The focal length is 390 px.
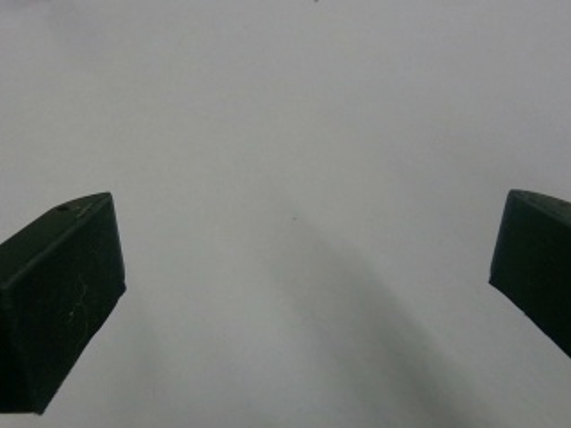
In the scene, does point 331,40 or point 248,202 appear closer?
point 248,202

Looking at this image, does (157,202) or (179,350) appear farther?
(157,202)

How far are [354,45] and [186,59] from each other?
9.8 centimetres

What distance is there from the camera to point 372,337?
145 mm

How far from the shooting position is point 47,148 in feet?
0.685

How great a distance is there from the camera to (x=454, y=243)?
15.8 cm

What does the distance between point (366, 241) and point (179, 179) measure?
0.094 m

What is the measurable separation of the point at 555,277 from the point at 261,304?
104 mm

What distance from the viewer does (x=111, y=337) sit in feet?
0.511

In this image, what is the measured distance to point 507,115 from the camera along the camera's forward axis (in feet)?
0.604

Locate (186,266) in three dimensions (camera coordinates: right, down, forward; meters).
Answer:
(-0.043, 0.023, 0.167)

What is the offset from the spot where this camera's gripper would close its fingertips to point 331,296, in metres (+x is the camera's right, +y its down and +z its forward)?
(0.011, 0.026, 0.041)

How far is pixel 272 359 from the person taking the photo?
145mm

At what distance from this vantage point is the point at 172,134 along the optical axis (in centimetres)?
20.3

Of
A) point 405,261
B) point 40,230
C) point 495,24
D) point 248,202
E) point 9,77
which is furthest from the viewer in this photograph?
point 9,77

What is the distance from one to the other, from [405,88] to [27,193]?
20.1 cm

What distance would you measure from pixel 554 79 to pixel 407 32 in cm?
7.7

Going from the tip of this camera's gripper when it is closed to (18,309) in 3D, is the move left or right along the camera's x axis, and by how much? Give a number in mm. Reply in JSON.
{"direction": "left", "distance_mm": 48}

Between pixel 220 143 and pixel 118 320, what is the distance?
0.312 ft

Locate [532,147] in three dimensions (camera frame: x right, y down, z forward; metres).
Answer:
(0.111, -0.030, 0.174)

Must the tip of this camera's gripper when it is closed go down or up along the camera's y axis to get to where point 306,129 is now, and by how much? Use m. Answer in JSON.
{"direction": "up", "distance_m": 0.049}

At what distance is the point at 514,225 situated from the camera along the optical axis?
8.5cm

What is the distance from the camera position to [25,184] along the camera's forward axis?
0.199 metres

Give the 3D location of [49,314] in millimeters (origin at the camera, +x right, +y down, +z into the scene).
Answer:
(-40, 17, 65)

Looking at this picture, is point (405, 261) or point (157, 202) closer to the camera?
point (405, 261)

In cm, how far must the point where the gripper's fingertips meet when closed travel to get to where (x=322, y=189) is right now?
6.7

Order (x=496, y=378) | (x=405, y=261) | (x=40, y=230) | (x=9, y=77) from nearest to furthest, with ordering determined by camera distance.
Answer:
(x=40, y=230), (x=496, y=378), (x=405, y=261), (x=9, y=77)
